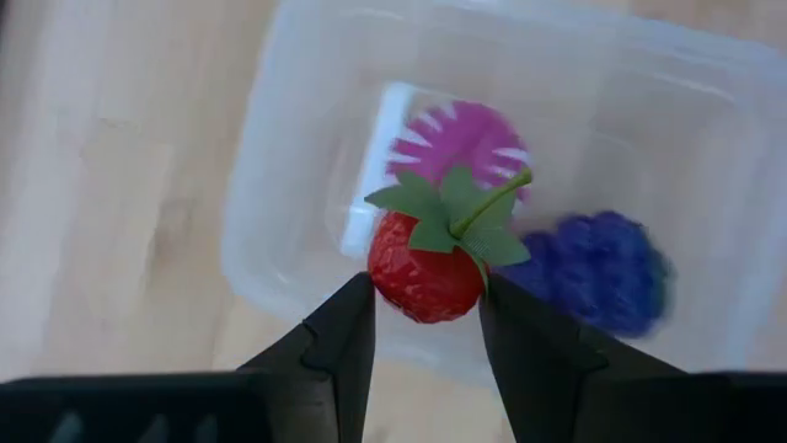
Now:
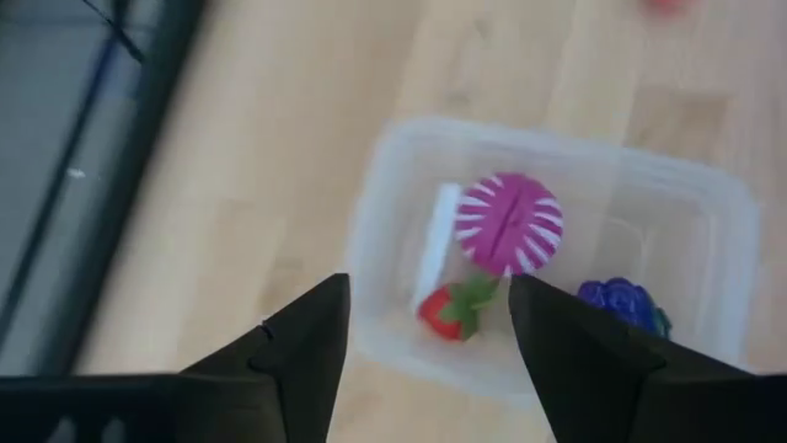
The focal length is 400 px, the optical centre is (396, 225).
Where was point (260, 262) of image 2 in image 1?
[145, 203]
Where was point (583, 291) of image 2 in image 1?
[564, 229]
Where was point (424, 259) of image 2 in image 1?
[357, 192]
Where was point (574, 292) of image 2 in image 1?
[548, 231]
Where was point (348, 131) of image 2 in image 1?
[251, 19]
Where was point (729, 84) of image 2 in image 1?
out of view
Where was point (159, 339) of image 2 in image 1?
[24, 304]
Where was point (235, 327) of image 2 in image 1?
[121, 287]
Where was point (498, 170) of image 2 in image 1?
[450, 65]
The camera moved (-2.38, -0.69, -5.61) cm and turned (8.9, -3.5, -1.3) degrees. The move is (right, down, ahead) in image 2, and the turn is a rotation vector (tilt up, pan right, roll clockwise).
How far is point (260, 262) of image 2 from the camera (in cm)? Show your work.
Match in image 1: (145, 203)
Lens distortion: small
Corrected for the turn = (145, 203) rotated by (-8.9, 3.5, 1.3) degrees = (177, 260)
Parallax in x = 177 − 260 = -83 px
Pixels from centre = 177 − 396 = -219 px
Depth = (focal length × move right − pixels from centre × move ahead) ÷ parallax = (400 × (-2.38) − (-219) × (-5.61)) ÷ (-83) = (-952 − 1228.59) ÷ (-83) = -2180.59 ÷ (-83) = 26.3 cm
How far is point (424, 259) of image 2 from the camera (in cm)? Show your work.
Match in image 1: (357, 192)
Lens distortion: small
Corrected for the turn = (357, 192) rotated by (-8.9, 3.5, 1.3) degrees = (382, 254)
Parallax in x = 382 − 424 = -42 px
Pixels from centre = 382 − 396 = -14 px
Depth = (focal length × move right − pixels from centre × move ahead) ÷ parallax = (400 × (-2.38) − (-14) × (-5.61)) ÷ (-42) = (-952 − 78.54) ÷ (-42) = -1030.54 ÷ (-42) = 24.5 cm
